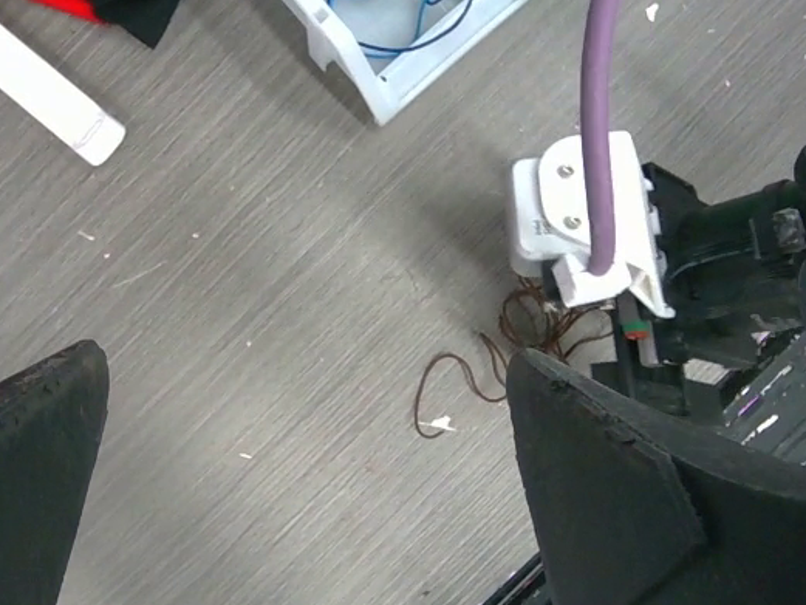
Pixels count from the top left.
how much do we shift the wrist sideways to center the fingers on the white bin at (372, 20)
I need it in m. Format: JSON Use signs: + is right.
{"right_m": 0.037}

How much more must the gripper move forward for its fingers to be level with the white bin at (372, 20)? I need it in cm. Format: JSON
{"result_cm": 29.2}

